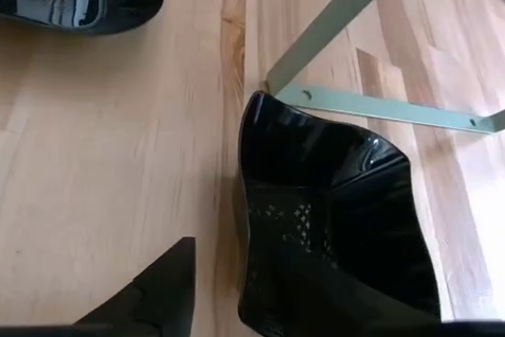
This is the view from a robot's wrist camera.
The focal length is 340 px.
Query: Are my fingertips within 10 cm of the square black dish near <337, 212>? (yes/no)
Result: yes
